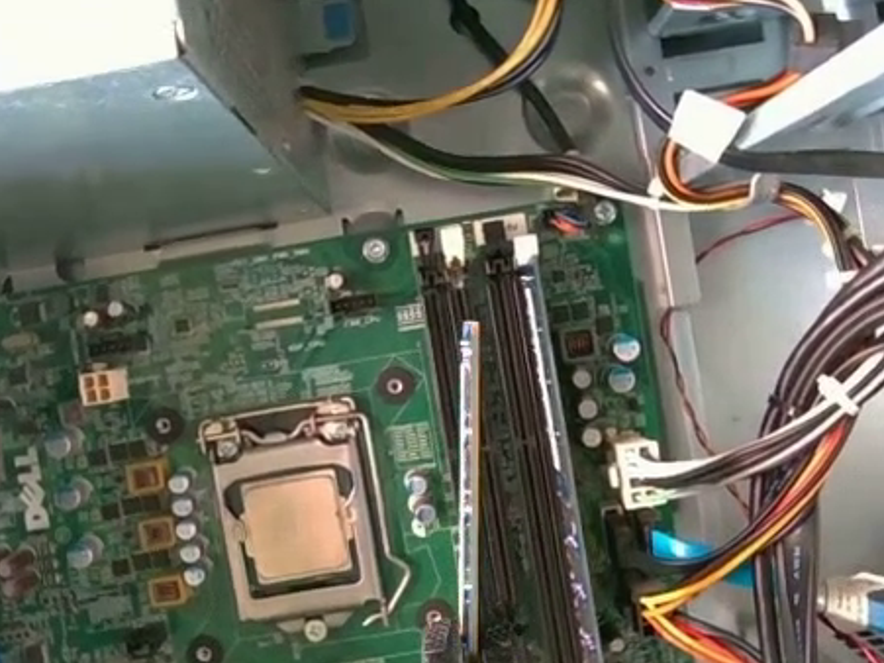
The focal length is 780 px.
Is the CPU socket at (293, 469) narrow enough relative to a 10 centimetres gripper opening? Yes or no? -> Yes
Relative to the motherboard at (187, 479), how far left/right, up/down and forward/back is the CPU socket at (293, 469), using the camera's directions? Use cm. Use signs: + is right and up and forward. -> (+3.3, +0.3, +0.1)
